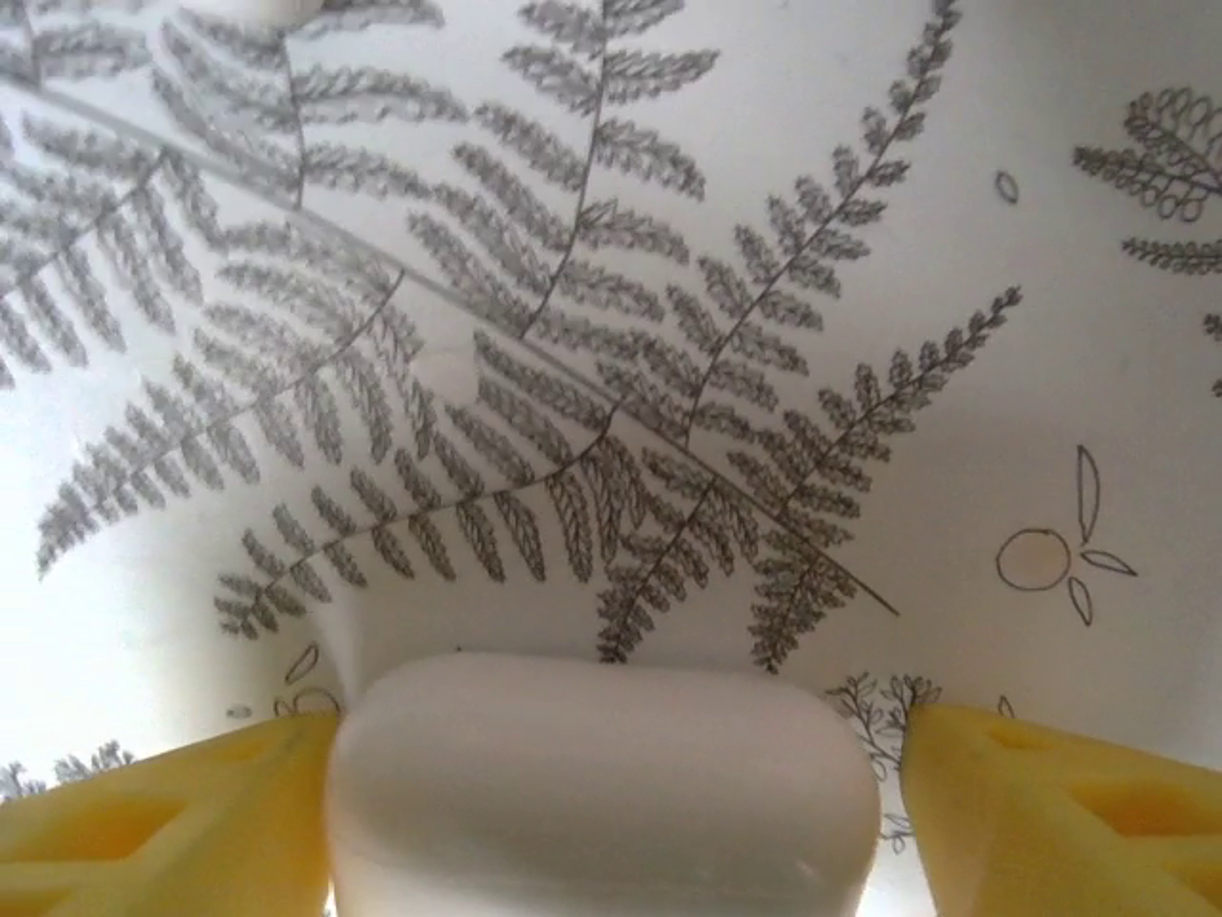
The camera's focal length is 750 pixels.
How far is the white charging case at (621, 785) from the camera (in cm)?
8.1
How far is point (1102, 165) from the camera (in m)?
0.069
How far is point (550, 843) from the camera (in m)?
0.073
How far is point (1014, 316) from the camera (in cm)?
7.4
